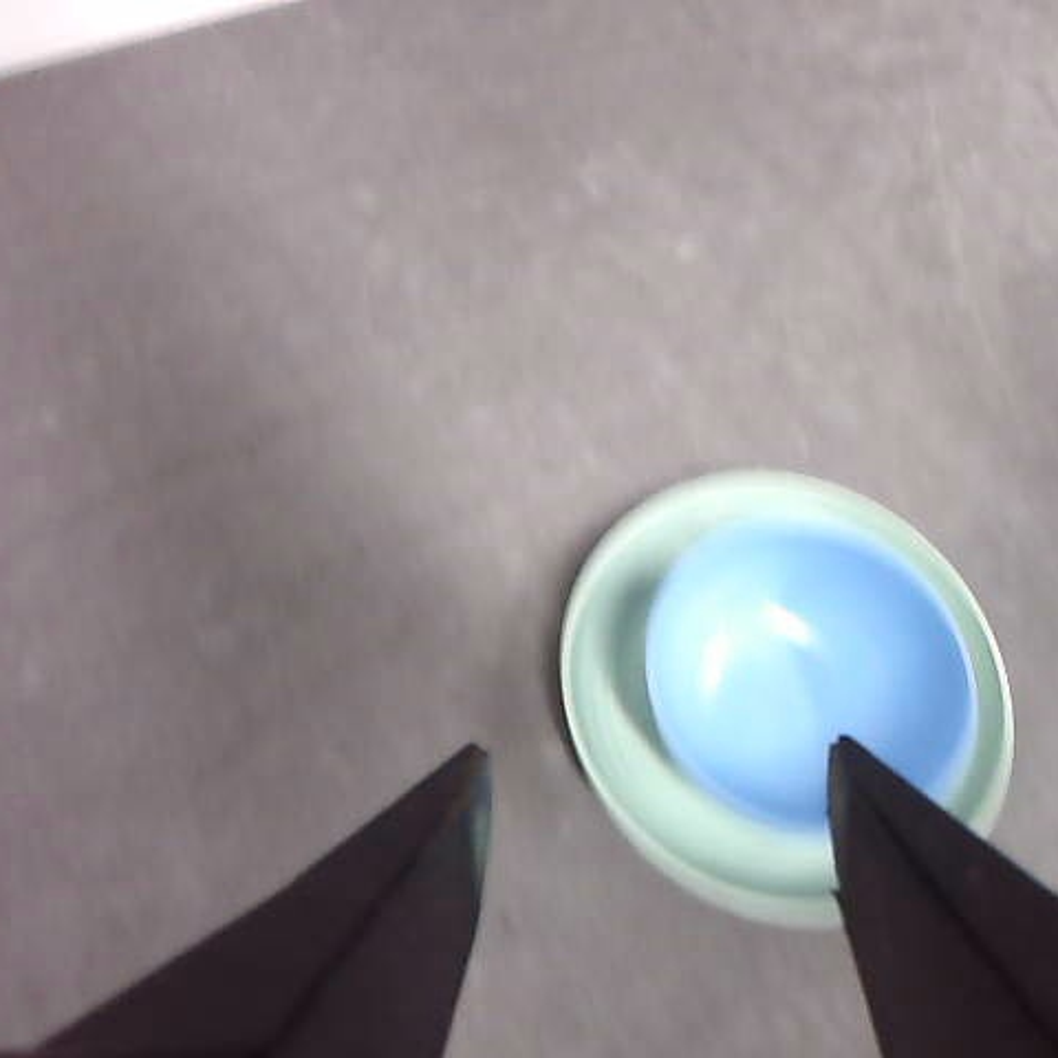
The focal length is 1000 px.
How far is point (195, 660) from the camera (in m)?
0.412
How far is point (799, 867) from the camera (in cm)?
41.6
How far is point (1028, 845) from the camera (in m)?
0.444
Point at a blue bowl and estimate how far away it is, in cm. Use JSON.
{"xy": [794, 638], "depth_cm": 46.6}
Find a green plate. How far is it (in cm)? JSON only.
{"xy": [765, 871], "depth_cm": 41.1}
